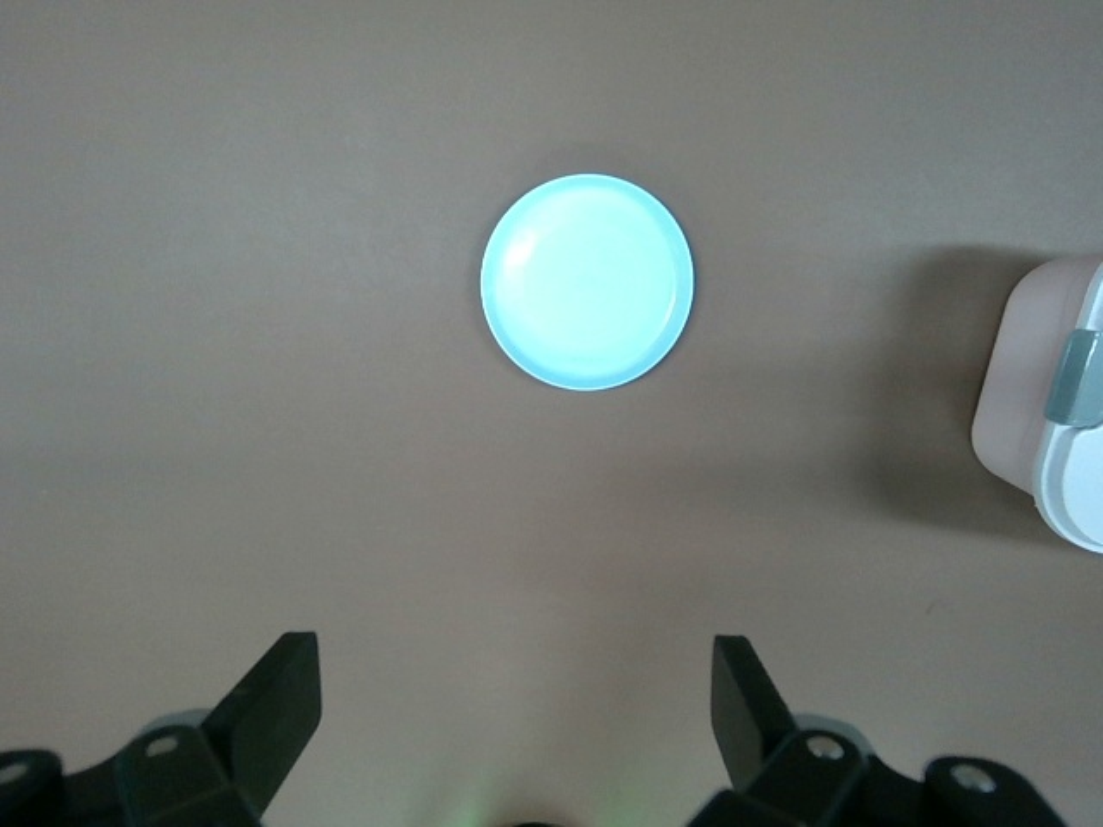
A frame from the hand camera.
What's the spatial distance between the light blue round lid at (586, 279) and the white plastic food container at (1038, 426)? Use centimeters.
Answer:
Roughly 37.0 centimeters
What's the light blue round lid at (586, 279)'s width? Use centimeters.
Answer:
Roughly 18.4 centimeters
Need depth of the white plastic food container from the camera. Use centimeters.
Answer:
Roughly 49.3 centimeters
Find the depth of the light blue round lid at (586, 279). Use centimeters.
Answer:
Roughly 59.3 centimeters
